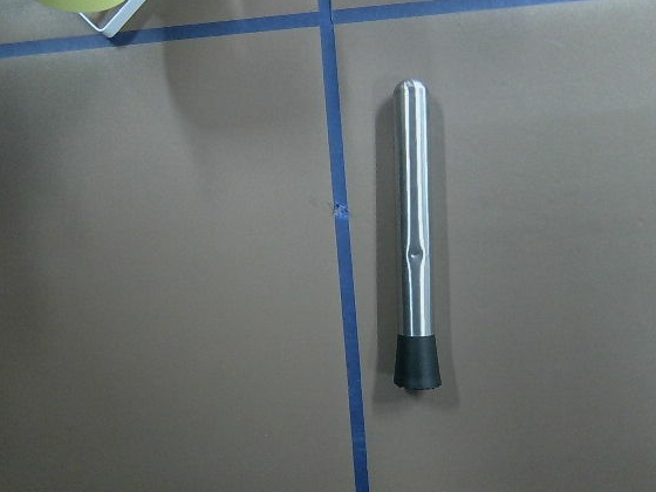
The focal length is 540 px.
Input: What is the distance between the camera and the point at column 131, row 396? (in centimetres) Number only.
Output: 39.2
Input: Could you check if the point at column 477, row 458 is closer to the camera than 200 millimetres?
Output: no
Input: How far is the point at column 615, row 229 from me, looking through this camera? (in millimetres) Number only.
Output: 383
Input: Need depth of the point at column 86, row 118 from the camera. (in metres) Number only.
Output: 0.384
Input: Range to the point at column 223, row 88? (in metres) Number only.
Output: 0.383
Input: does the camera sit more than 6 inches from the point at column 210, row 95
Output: yes
